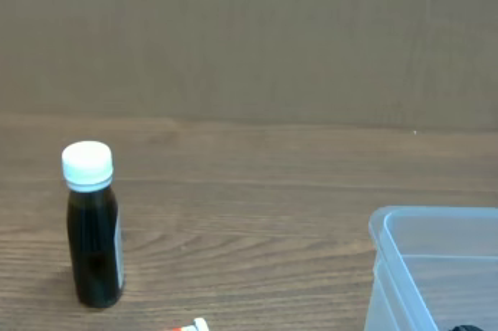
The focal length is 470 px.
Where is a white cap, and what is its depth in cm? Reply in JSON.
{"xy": [85, 154], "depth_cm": 28.4}
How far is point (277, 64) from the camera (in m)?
0.583
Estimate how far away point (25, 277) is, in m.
0.350
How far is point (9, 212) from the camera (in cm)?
42.2
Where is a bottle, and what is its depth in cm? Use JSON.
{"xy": [95, 246], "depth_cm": 29.9}
